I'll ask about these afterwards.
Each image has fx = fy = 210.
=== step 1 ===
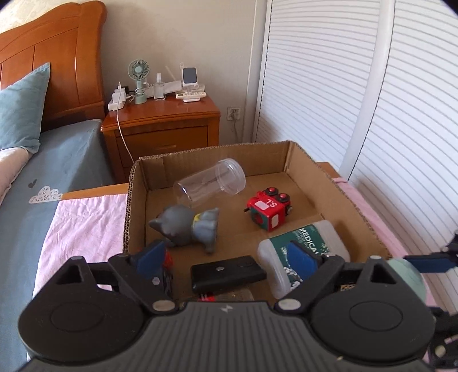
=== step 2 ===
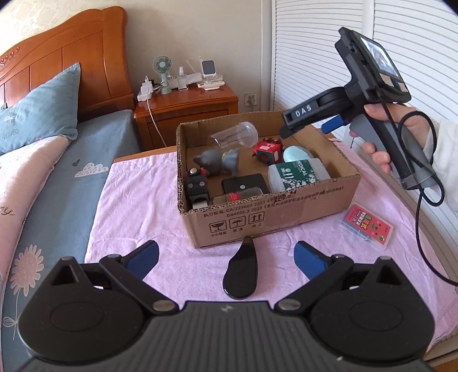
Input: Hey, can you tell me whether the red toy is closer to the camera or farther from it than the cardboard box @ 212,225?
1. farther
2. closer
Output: 1
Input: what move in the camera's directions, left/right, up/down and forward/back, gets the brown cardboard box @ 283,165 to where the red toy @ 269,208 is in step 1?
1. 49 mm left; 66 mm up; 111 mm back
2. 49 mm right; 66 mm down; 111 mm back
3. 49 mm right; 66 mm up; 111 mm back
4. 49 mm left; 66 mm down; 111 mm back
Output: 4
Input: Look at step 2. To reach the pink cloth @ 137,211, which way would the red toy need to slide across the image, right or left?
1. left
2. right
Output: 1
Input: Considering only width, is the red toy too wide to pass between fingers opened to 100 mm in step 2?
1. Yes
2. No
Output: 2
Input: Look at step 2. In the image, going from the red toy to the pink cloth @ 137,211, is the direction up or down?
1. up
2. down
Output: 2
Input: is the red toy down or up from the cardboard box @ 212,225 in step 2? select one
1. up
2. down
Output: 1
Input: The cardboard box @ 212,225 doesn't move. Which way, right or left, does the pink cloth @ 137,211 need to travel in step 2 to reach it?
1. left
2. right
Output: 2
